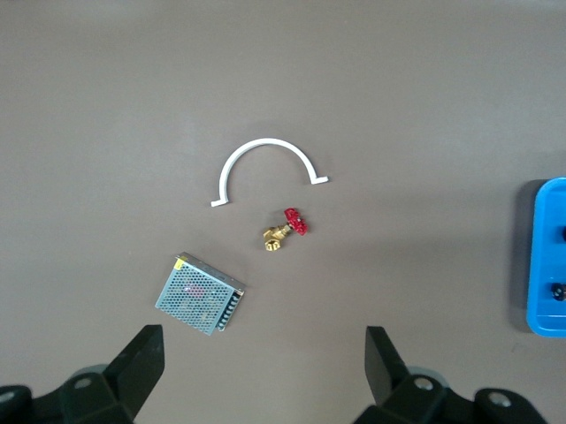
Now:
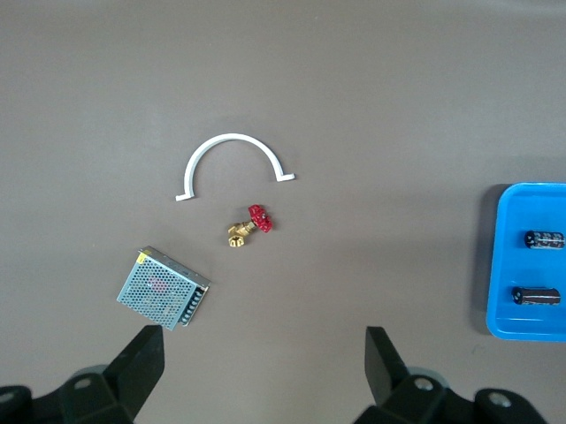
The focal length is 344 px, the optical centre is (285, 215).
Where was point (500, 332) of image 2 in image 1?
[541, 329]
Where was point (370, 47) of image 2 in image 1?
[400, 48]
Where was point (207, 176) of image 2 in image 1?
[241, 181]
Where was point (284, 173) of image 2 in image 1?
[317, 176]
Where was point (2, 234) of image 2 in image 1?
[42, 244]
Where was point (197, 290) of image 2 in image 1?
[234, 294]
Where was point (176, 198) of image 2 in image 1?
[211, 204]
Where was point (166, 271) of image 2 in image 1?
[204, 276]
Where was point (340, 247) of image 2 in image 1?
[376, 248]
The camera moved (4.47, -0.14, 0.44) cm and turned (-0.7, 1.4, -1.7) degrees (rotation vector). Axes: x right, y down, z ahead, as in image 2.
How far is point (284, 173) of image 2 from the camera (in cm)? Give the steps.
Match in image 1: (317, 176)
Lens distortion: small
Without the rotation = (317, 176) rotated by (0.7, -1.4, 1.7) degrees = (310, 173)
Disparity in x = 310 - 284 = 26 px
Pixels from centre = 310 - 285 = 25 px
Depth = (focal length * move right - pixels from centre * move ahead) / disparity = (344 * 4.47 - 25 * 0.44) / 26 = (1537.68 - 11) / 26 = 1526.68 / 26 = 58.7 cm
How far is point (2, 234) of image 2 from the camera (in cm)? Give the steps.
Match in image 1: (42, 244)
Lens distortion: small
Without the rotation = (42, 244) rotated by (0.7, -1.4, 1.7) degrees = (29, 233)
Disparity in x = 29 - 2 = 27 px
Pixels from centre = 29 - 285 = -256 px
Depth = (focal length * move right - pixels from centre * move ahead) / disparity = (344 * 4.47 - (-256) * 0.44) / 27 = (1537.68 - (-112.64)) / 27 = 1650.32 / 27 = 61.1 cm
